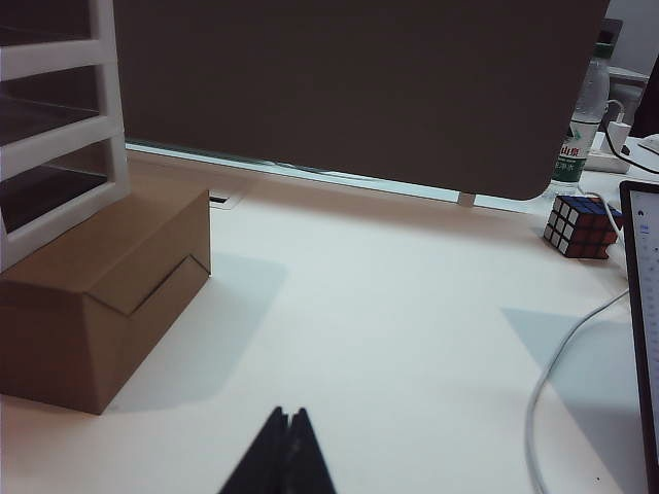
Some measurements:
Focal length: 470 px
is the spot at (371, 316) nearer to camera compared to the spot at (383, 367) Answer: No
Find the distance between the spot at (288, 384) and the camera. Answer: Around 33.3 cm
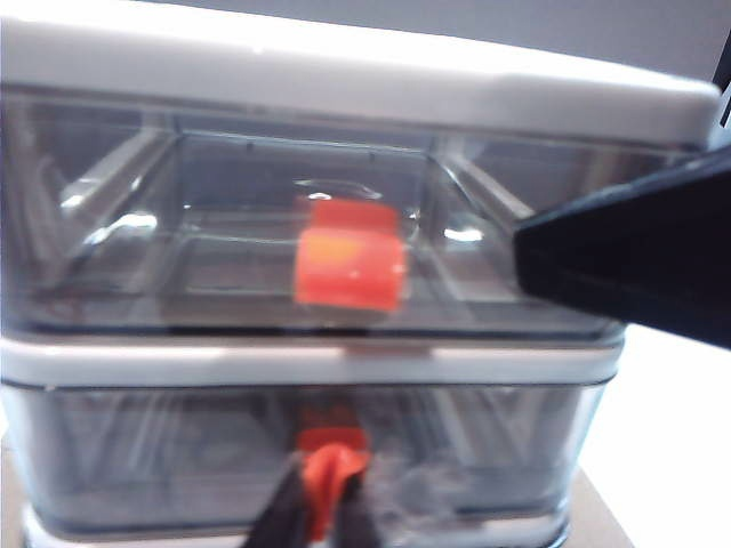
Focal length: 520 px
is the spot at (340, 491) nearer to camera compared to the spot at (531, 338) Answer: Yes
Find the distance between the spot at (39, 82) and the camera. Answer: Around 7.3 cm
